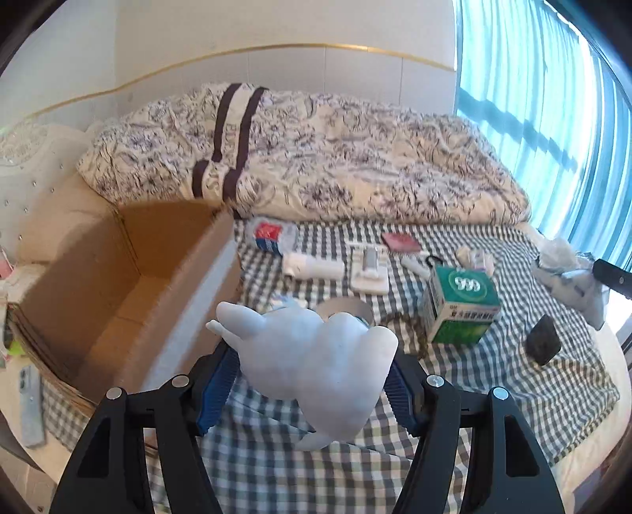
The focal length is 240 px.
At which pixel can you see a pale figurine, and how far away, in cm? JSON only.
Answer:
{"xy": [316, 356], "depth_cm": 8.1}

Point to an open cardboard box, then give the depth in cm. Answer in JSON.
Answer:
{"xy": [130, 288], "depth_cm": 35.2}

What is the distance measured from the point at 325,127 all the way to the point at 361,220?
1.321 feet

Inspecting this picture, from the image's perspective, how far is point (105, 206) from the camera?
23.54 inches

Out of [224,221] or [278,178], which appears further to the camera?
[278,178]

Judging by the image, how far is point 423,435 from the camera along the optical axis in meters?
0.053

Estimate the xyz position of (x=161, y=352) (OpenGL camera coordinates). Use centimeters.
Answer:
(-10.9, -6.2, -15.1)

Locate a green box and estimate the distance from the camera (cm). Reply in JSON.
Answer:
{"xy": [460, 312], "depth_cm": 25.5}

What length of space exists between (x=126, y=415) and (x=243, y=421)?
0.641 ft

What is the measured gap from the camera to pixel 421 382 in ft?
0.241

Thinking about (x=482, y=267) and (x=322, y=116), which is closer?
(x=482, y=267)

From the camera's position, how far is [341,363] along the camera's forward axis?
0.077m

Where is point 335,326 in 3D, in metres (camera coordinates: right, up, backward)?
(0.010, -0.021, -0.087)

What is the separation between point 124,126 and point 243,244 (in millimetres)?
722

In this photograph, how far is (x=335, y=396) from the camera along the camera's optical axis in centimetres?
7.3

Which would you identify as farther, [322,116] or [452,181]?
[322,116]

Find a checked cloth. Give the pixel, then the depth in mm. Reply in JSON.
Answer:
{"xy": [493, 379], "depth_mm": 236}

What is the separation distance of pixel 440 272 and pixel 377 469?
0.828 feet

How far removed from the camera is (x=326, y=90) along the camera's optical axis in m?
0.995

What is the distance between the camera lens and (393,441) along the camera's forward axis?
0.639ft

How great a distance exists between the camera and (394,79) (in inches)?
35.98
